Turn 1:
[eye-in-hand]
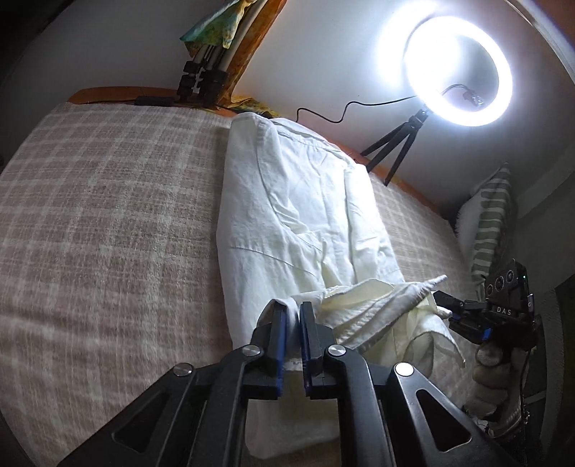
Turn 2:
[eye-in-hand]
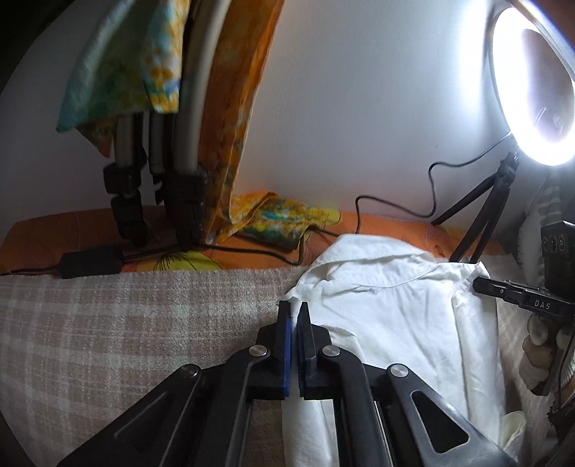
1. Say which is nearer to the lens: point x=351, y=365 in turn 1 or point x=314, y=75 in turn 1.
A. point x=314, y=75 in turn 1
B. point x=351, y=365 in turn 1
B.
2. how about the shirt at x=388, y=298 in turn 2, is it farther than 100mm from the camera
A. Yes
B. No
A.
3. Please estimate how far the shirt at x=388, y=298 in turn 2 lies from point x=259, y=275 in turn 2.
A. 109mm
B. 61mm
A.
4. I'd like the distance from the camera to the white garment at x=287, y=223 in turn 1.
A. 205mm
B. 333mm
A.
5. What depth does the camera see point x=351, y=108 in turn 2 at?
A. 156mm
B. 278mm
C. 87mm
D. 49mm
A.
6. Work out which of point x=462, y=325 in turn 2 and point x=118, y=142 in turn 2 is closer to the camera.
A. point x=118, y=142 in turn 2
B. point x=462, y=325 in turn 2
A.
